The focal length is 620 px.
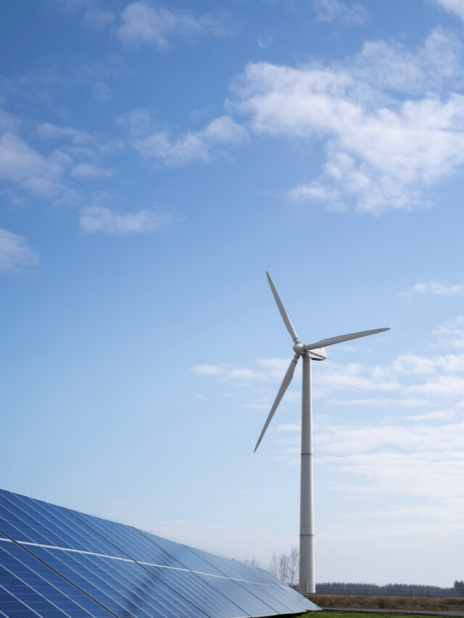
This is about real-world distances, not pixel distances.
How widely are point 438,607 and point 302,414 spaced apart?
2759 centimetres

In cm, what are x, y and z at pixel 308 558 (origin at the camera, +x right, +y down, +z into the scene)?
(900, 2934, 7288)

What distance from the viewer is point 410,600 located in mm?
75375

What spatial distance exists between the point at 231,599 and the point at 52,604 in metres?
14.1

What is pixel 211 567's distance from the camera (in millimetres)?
33656

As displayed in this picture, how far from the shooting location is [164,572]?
84.4 feet

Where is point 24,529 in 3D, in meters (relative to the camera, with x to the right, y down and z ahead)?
(-6.54, 6.94, 19.52)

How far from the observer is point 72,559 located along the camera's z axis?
65.2 ft

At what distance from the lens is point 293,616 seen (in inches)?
1411

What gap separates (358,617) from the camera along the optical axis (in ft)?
145

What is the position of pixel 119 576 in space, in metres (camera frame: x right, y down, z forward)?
(-3.85, 9.13, 21.14)

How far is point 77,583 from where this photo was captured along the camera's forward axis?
58.9 feet

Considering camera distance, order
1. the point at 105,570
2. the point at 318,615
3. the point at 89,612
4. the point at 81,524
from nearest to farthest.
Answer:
the point at 89,612 → the point at 105,570 → the point at 81,524 → the point at 318,615

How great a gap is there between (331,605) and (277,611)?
41.7 metres

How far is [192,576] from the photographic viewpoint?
2836 cm

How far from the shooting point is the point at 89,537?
78.4 feet

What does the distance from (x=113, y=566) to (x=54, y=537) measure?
251cm

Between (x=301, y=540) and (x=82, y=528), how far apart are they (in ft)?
180

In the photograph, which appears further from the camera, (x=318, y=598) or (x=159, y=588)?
(x=318, y=598)

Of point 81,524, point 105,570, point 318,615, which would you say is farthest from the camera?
point 318,615

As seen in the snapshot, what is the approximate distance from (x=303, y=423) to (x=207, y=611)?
186ft

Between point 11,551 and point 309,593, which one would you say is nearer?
point 11,551

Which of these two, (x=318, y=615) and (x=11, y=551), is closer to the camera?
(x=11, y=551)
